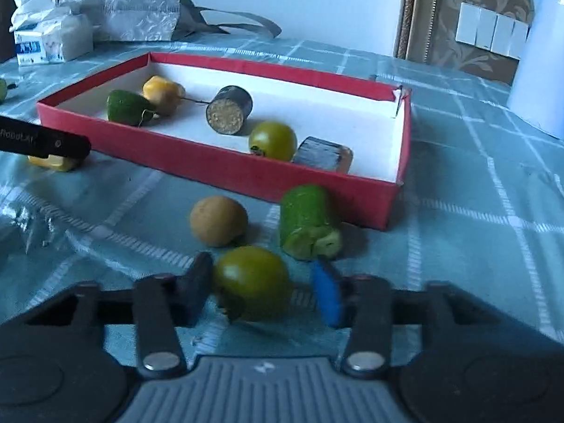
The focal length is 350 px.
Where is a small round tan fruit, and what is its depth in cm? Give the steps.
Position in the image: (217, 217)
Edge pixels: (194, 235), (240, 204)
Size in the image = √((240 − 194)² + (235 − 204)²) = 55 px
Physical size ≈ 2.9 cm
Distance from the camera = focal length × physical size ÷ size in the image = 350 × 2.9 ÷ 55 = 18.5 cm
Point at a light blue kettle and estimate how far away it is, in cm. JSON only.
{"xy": [555, 90], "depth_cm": 36.1}
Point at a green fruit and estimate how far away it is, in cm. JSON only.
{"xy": [251, 278], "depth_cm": 12.1}
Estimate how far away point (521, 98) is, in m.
0.417
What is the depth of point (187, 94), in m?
0.368
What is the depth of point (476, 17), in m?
0.584
